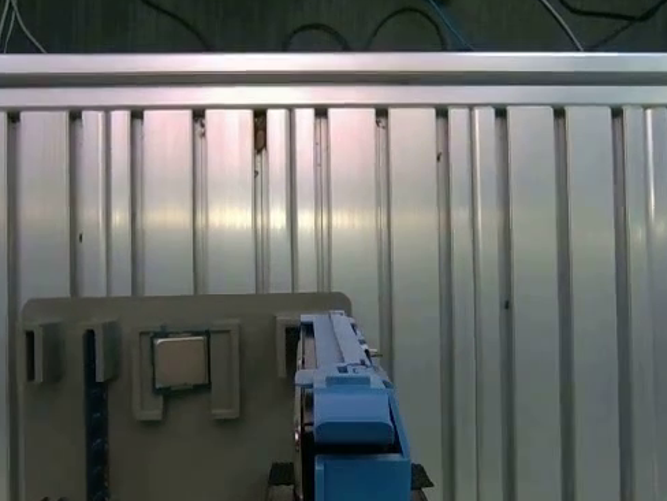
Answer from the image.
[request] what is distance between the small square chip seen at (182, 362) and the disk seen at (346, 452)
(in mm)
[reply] roughly 232 mm
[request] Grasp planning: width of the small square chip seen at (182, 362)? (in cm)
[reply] roughly 3.3 cm
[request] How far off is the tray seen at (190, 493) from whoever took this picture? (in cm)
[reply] roughly 34.0 cm
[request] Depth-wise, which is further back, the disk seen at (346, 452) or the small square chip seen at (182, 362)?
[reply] the small square chip
